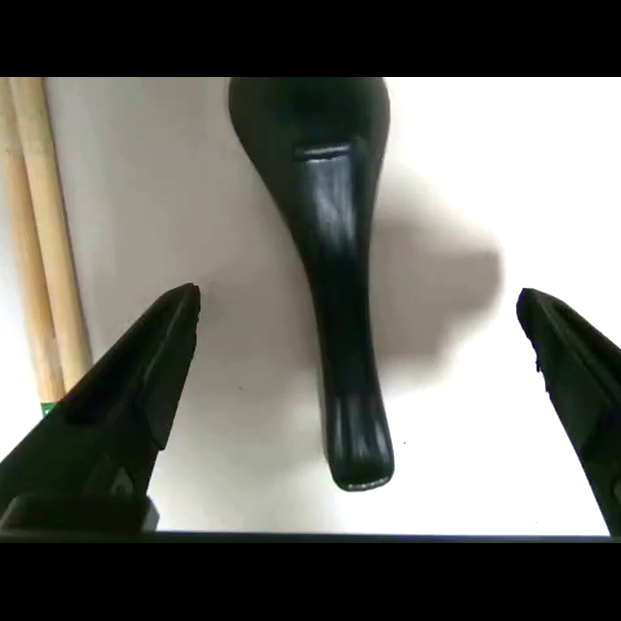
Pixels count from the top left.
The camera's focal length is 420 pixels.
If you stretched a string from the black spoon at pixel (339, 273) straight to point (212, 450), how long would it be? About 8 cm, straight-line.
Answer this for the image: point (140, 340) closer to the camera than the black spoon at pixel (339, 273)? Yes
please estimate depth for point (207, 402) Point (207, 402) sits about 15 cm away.
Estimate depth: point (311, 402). Approximately 16 cm.
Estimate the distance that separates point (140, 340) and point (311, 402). About 7 cm, straight-line.
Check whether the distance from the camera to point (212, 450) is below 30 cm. Yes
